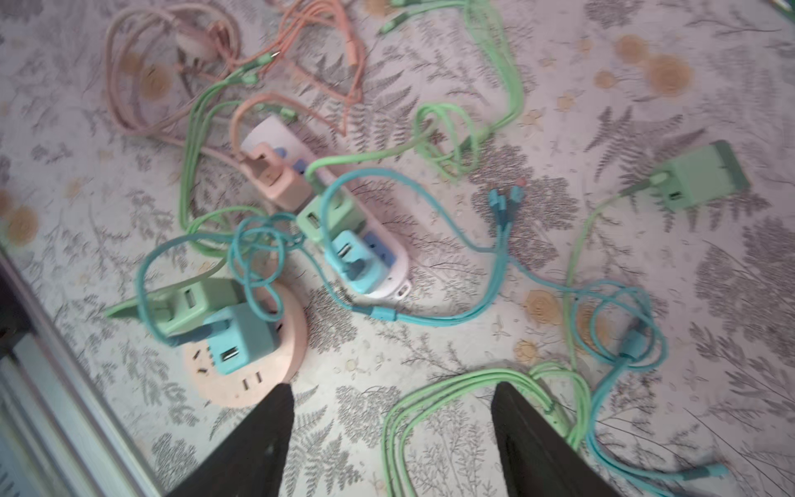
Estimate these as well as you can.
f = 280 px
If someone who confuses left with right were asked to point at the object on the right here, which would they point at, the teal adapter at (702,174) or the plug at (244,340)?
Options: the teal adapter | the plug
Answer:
the plug
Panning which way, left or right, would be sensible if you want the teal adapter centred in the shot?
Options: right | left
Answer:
right
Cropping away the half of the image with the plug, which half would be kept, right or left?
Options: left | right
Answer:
right
